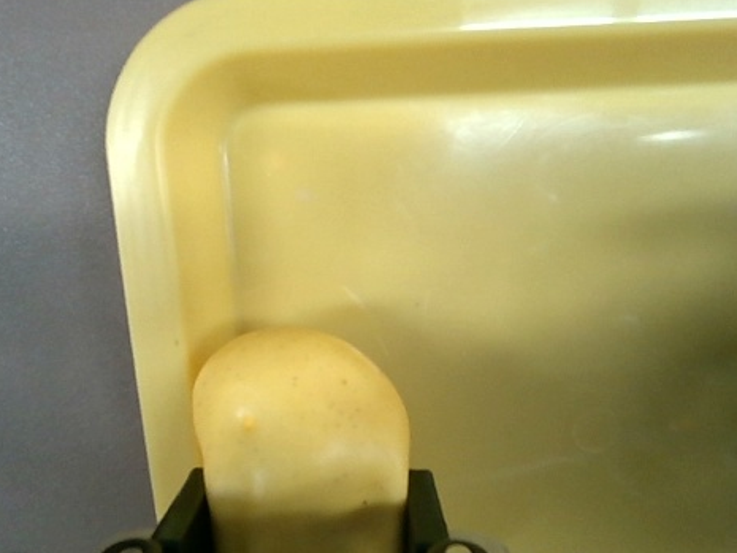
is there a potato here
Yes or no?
Yes
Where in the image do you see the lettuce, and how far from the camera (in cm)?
The camera can't see the lettuce from here.
